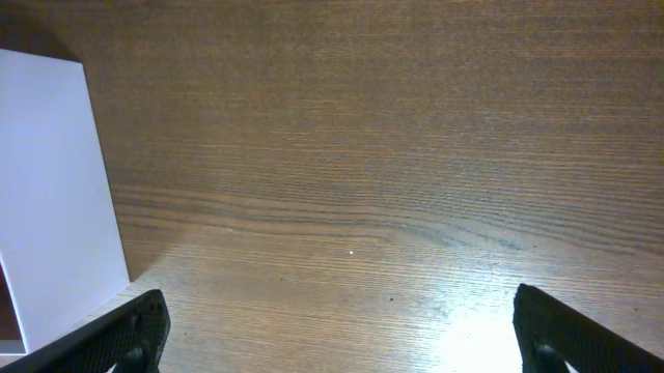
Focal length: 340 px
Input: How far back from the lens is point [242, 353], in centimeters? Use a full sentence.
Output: Point [242, 353] appears at a camera distance of 29.8 centimeters.
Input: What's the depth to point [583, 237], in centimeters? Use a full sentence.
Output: The camera sees point [583, 237] at a depth of 23.8 centimeters.
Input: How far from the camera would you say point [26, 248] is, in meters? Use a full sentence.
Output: The depth of point [26, 248] is 0.210 meters.
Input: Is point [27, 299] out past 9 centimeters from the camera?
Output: yes
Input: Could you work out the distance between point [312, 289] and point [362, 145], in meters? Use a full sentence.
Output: A string stretched from point [312, 289] to point [362, 145] would measure 0.124 meters.
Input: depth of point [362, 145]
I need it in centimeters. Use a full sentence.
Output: Point [362, 145] sits 24.7 centimeters from the camera.
